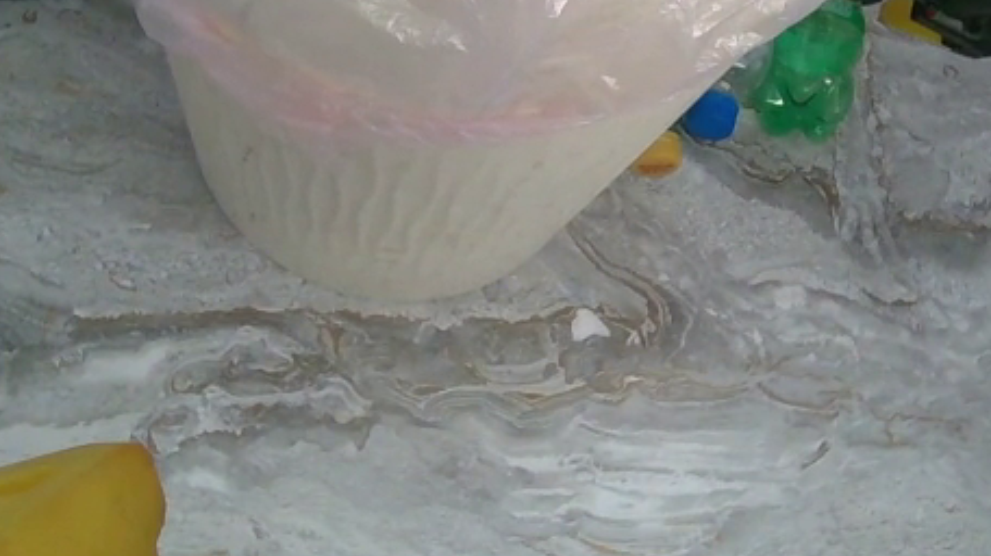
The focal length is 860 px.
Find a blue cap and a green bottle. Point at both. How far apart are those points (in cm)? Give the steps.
Blue cap: at (713, 122), depth ≈ 52.3 cm
Green bottle: at (805, 90), depth ≈ 53.1 cm
Gap in the image plane ≈ 6.2 cm
Depth gap = 53.1 - 52.3 = 0.8 cm
Total distance = √(gap in the image plane² + depth gap²) = √(6.2² + 0.8²) = 6.3 cm
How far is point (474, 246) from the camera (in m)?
0.37
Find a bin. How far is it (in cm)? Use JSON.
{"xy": [414, 79], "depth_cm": 20.3}
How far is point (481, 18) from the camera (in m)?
0.18
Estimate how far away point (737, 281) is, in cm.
51.0
